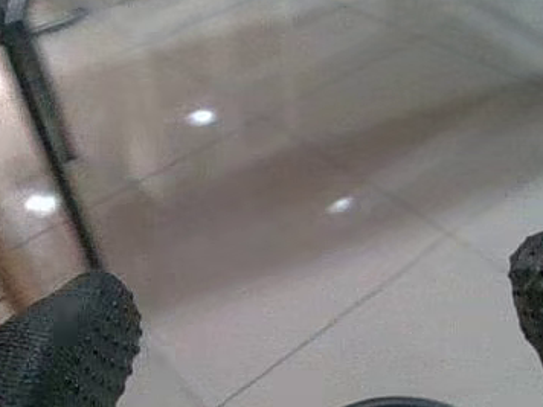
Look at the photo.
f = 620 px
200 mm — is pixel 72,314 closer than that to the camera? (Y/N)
Y.
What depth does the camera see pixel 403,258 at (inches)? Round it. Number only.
43
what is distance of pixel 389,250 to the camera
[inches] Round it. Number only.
44
